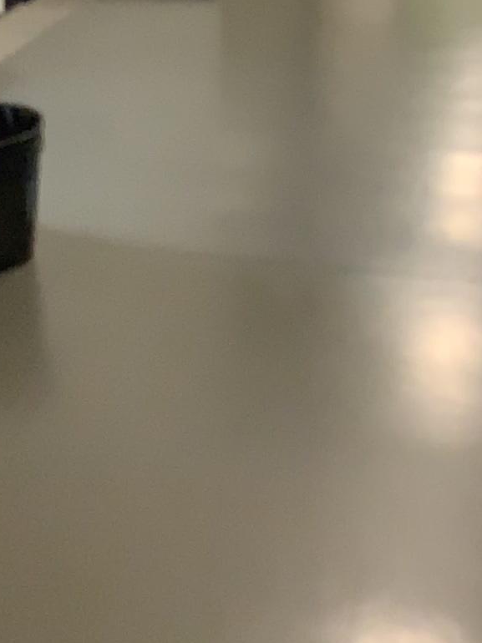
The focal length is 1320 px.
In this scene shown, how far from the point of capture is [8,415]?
2961 millimetres

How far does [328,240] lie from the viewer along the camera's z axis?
383 centimetres

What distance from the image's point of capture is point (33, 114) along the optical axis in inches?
164

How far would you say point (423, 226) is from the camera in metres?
3.89

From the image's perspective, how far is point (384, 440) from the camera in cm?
287

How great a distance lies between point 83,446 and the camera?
9.35ft

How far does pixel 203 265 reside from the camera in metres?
3.69

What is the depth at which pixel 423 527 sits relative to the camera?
2592mm
